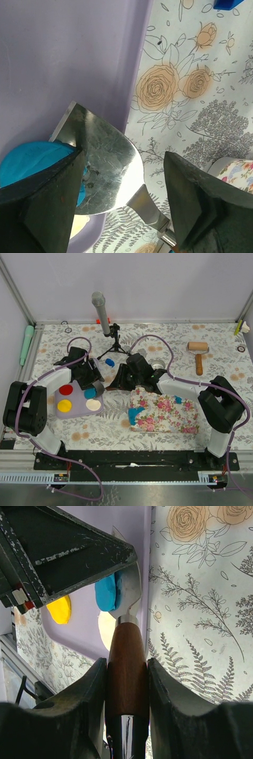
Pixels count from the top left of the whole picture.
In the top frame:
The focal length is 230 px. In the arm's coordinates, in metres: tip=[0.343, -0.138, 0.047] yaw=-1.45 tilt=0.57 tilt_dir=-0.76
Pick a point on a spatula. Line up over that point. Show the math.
Spatula: at (108, 158)
Where the gripper would land: (119, 155)
Offset right in the picture ~ -0.006 m
Offset up in the picture ~ -0.002 m
Picture right, in the arm's axes = (cos(yaw), sin(yaw)) = (cos(-1.45), sin(-1.45)) = (0.121, -0.993)
Picture up, in the arm's axes = (-sin(yaw), cos(yaw)) = (0.993, 0.121)
Move = offset right * picture right + offset up * picture up = -0.006 * (0.121, -0.993) + (-0.002) * (0.993, 0.121) = (-0.003, 0.006) m
Goal = tip + move = (0.343, -0.138) + (-0.003, 0.006) = (0.340, -0.132) m
Length of the move = sqrt((-0.003)**2 + 0.006**2) = 0.007 m
Lined up to begin with (within 0.02 m)? 0.007 < 0.02, so yes
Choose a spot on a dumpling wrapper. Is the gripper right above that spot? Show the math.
Dumpling wrapper: at (26, 163)
Where the gripper would land: (119, 155)
Offset right in the picture ~ -0.056 m
Offset up in the picture ~ 0.001 m
Picture right, in the arm's axes = (cos(yaw), sin(yaw)) = (cos(-1.45), sin(-1.45)) = (0.121, -0.993)
Picture up, in the arm's axes = (-sin(yaw), cos(yaw)) = (0.993, 0.121)
Move = offset right * picture right + offset up * picture up = -0.056 * (0.121, -0.993) + 0.001 * (0.993, 0.121) = (-0.006, 0.056) m
Goal = tip + move = (0.343, -0.138) + (-0.006, 0.056) = (0.337, -0.082) m
Length of the move = sqrt((-0.006)**2 + 0.056**2) = 0.056 m
Lined up (within 0.02 m)? 0.056 >= 0.02, so no
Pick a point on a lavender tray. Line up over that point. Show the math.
Lavender tray: at (5, 63)
Where the gripper would land: (119, 155)
Offset right in the picture ~ -0.054 m
Offset up in the picture ~ 0.060 m
Picture right, in the arm's axes = (cos(yaw), sin(yaw)) = (cos(-1.45), sin(-1.45)) = (0.121, -0.993)
Picture up, in the arm's axes = (-sin(yaw), cos(yaw)) = (0.993, 0.121)
Move = offset right * picture right + offset up * picture up = -0.054 * (0.121, -0.993) + 0.060 * (0.993, 0.121) = (0.053, 0.061) m
Goal = tip + move = (0.343, -0.138) + (0.053, 0.061) = (0.396, -0.077) m
Length of the move = sqrt(0.053**2 + 0.061**2) = 0.081 m
Lined up to begin with (within 0.02 m)? 0.081 >= 0.02, so no
